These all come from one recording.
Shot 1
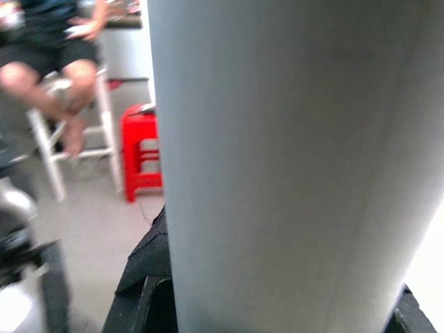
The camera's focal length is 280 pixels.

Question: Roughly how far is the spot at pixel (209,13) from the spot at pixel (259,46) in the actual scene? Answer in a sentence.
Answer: The real-world distance between the spot at pixel (209,13) and the spot at pixel (259,46) is approximately 0.9 cm.

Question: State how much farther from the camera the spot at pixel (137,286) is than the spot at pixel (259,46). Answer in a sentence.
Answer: Behind the spot at pixel (259,46), at a greater camera distance, sits the spot at pixel (137,286), by 2.4 cm.

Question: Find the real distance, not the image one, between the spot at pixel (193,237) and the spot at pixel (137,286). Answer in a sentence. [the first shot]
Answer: The Euclidean distance from the spot at pixel (193,237) to the spot at pixel (137,286) measures 1.9 cm.

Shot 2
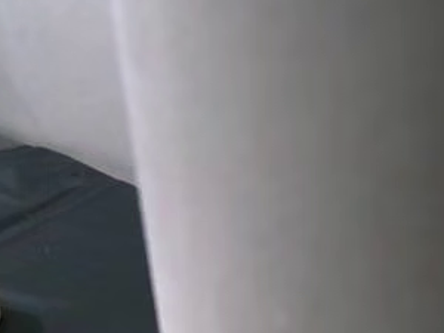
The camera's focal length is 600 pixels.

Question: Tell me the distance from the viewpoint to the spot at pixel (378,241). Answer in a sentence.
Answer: The distance between the lens and the spot at pixel (378,241) is 4.3 cm.

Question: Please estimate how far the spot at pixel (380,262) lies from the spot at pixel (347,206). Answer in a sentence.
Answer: In the real scene, the spot at pixel (380,262) and the spot at pixel (347,206) are separated by 0.5 cm, point to point.

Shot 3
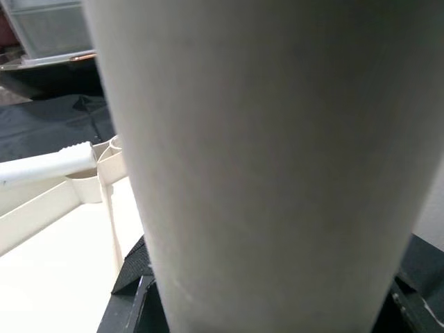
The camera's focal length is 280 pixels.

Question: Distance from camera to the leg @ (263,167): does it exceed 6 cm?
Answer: No

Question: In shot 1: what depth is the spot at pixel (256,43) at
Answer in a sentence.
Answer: The spot at pixel (256,43) lies at roughly 3.9 cm from the camera.

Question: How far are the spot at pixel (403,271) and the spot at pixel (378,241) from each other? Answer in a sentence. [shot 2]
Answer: In the real scene, the spot at pixel (403,271) and the spot at pixel (378,241) are separated by 0.3 cm, point to point.

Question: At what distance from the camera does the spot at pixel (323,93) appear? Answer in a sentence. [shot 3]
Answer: Looking through the camera, the spot at pixel (323,93) is about 4.0 cm away.

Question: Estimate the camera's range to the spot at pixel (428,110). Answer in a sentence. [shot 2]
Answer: The camera depth at the spot at pixel (428,110) is 3.9 cm.

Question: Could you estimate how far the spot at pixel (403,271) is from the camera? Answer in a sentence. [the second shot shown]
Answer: From the lens, the spot at pixel (403,271) is about 4.3 cm away.

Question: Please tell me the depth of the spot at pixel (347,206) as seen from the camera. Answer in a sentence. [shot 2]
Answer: Relative to the camera, the spot at pixel (347,206) sits at a depth of 4.3 cm.

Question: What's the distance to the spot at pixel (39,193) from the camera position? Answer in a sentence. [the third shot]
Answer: The camera sees the spot at pixel (39,193) at a depth of 21.9 cm.

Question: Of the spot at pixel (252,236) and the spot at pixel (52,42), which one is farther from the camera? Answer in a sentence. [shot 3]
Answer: Of the spot at pixel (52,42) and the spot at pixel (252,236), the one sitting further away is the spot at pixel (52,42).

